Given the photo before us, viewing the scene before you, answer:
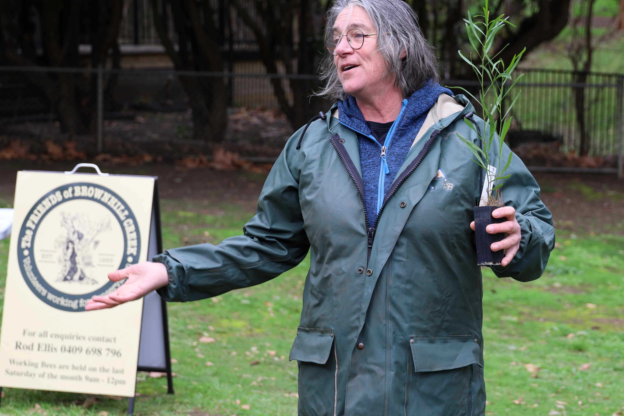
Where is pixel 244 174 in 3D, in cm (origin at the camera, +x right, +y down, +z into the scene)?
(-101, -50, 1277)

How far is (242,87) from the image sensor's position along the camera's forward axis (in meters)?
15.2

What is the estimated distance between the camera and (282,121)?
1471cm

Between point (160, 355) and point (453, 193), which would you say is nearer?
point (453, 193)

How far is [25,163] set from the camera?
12.7 m

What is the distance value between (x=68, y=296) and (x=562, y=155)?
11554 millimetres

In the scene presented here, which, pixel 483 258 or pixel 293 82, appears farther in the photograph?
pixel 293 82

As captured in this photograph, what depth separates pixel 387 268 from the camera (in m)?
2.53

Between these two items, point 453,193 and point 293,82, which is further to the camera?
point 293,82

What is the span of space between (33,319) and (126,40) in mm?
19384

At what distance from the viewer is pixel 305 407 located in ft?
8.74

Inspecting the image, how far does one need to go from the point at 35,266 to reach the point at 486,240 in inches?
126

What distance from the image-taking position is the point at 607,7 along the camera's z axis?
33548 millimetres

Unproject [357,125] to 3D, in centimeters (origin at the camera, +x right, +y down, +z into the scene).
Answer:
(15, -27, 275)

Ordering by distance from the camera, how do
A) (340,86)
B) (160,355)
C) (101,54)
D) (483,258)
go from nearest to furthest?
1. (483,258)
2. (340,86)
3. (160,355)
4. (101,54)

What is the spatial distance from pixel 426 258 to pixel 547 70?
12749mm

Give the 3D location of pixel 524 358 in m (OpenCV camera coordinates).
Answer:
(1.55, 1.10, 6.21)

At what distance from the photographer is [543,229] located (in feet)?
8.41

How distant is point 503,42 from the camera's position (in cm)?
1523

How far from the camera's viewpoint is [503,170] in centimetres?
252

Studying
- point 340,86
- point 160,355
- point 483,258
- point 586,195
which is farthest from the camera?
point 586,195

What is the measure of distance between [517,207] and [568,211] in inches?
355

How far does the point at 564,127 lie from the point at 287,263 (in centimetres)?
1602
